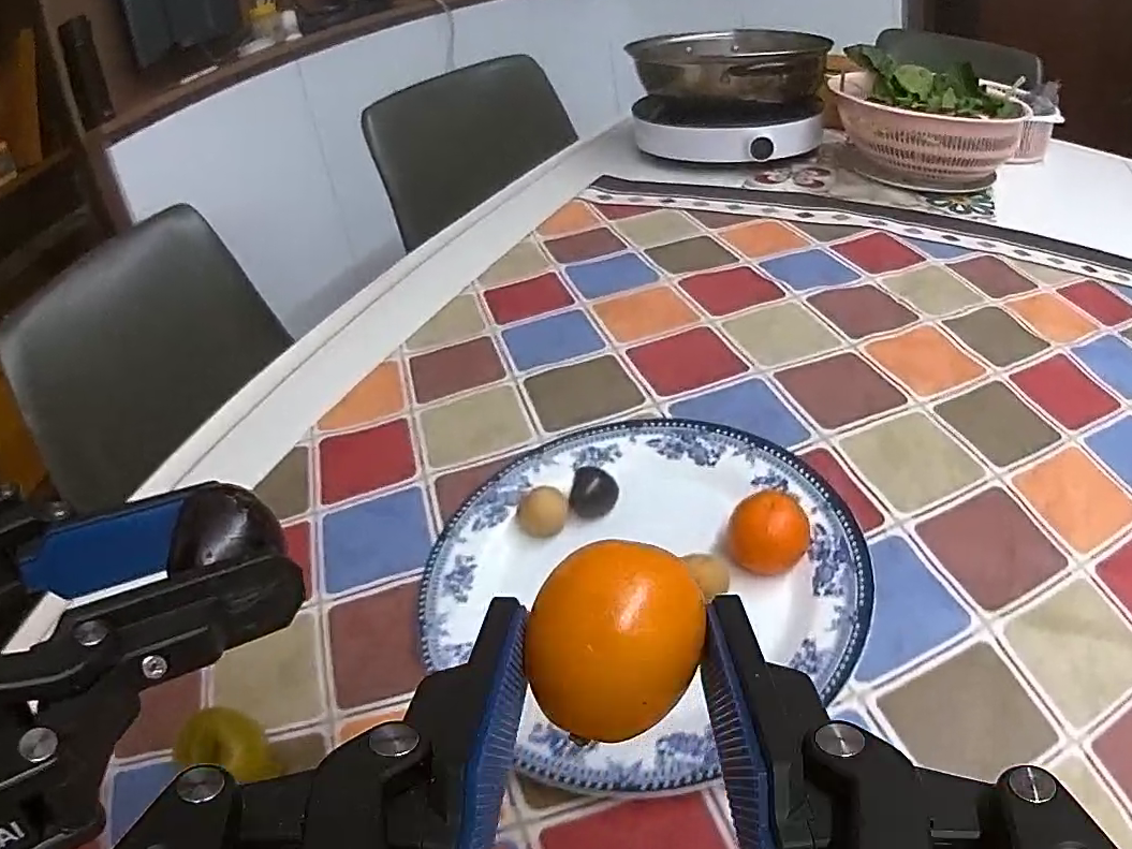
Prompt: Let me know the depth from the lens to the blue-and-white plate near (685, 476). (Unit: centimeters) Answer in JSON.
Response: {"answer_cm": 36}

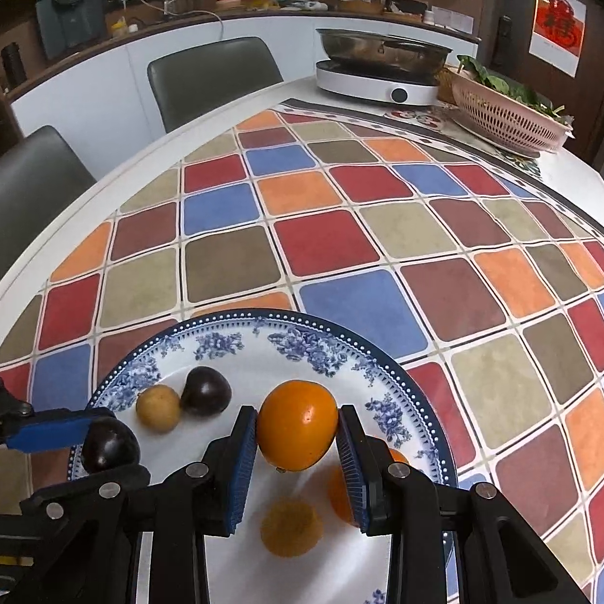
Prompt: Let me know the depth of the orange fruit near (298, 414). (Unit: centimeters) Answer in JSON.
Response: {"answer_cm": 10}

